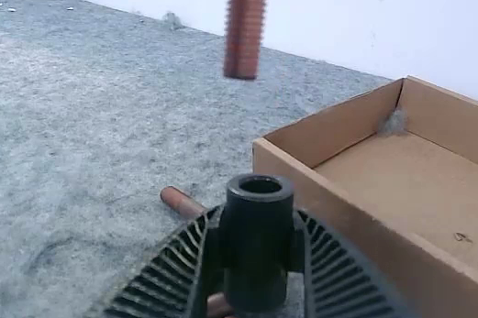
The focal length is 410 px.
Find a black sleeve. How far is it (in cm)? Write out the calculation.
Pixel: (258, 241)
Opposite edges: (256, 174), (256, 312)
Size in pixels = 312 - 174 = 138 px
True size ~ 4.1 cm
Depth = focal length * true size / size in pixels = 410 * 4.1 / 138 = 12.2 cm
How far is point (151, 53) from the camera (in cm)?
43.0
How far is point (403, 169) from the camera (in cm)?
26.4
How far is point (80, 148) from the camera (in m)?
0.272
